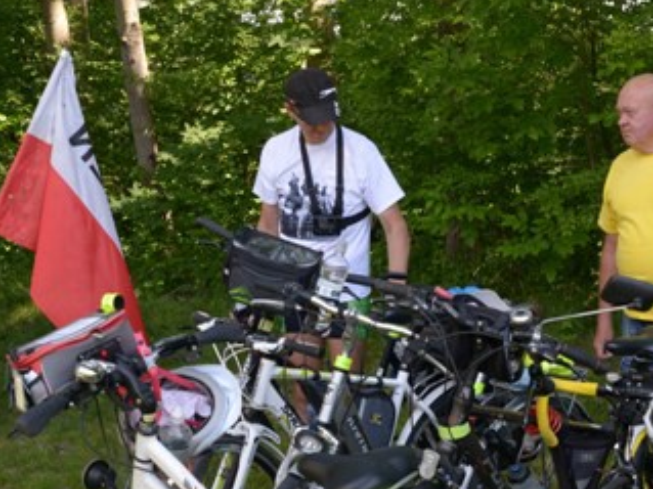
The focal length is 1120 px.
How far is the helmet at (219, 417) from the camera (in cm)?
324.6
